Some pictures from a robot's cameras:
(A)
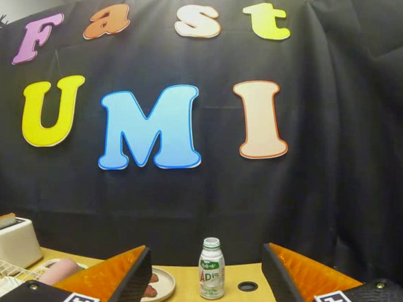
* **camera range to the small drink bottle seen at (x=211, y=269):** 42.7 centimetres.
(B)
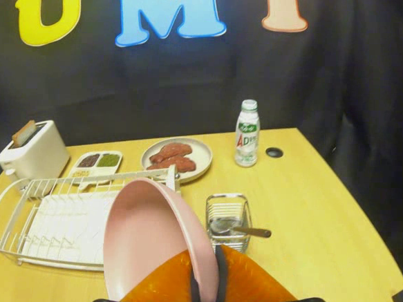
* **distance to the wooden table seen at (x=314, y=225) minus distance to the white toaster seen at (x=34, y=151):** -10.0 centimetres.
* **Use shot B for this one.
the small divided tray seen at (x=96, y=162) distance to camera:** 64.5 centimetres.
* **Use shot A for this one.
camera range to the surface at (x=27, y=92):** 72.9 centimetres.
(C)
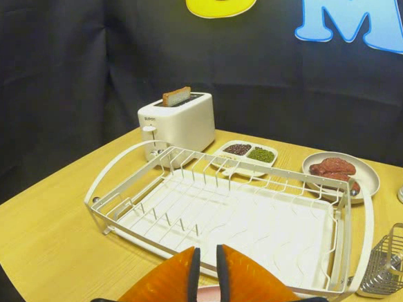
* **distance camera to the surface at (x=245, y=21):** 59.9 centimetres.
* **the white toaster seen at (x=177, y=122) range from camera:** 52.5 centimetres.
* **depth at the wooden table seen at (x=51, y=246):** 32.7 centimetres.
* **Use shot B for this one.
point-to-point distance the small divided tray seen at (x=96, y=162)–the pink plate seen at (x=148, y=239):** 51.9 centimetres.
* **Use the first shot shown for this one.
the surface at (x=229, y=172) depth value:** 68.8 centimetres.
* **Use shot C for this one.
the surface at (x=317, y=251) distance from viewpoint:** 28.8 centimetres.
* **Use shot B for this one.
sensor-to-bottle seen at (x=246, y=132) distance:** 54.1 centimetres.
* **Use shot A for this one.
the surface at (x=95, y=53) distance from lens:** 74.8 centimetres.
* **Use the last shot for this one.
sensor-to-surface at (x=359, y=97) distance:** 51.2 centimetres.
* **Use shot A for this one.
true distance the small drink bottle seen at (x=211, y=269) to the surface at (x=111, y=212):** 41.6 centimetres.
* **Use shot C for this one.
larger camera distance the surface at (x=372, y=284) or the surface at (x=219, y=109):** The surface at (x=219, y=109).
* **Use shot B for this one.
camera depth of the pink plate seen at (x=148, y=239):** 20.6 centimetres.
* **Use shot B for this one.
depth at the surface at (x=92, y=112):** 73.2 centimetres.
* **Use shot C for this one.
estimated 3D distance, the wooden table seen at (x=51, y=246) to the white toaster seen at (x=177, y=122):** 41.8 centimetres.
